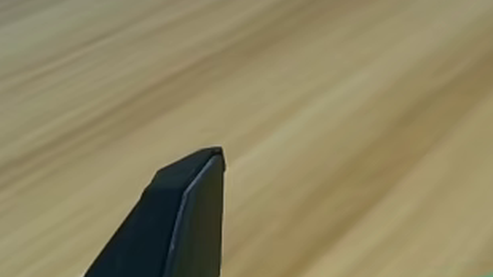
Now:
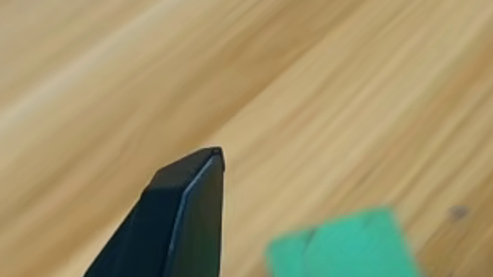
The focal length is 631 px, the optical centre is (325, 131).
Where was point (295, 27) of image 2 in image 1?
[401, 148]
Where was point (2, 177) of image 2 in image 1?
hidden
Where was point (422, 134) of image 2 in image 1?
out of view
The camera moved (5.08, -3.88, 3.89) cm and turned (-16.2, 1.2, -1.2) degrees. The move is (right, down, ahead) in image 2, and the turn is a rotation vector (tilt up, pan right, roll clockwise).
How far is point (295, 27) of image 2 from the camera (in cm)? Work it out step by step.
In image 1: (401, 148)
Lens distortion: small
With the camera's turn undone = (401, 148) rotated by (16.2, -1.2, 1.2) degrees = (391, -32)
Parallax in x = 391 - 295 = 96 px
Pixels from centre = 391 - 325 = 66 px
Depth = (focal length * move right - pixels from centre * move ahead) / parallax = (631 * 5.08 - 66 * 3.89) / 96 = (3205.48 - 256.74) / 96 = 2948.74 / 96 = 30.7 cm
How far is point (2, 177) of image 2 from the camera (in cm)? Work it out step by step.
In image 1: hidden, so can't triangulate
Depth ≈ 26.0 cm
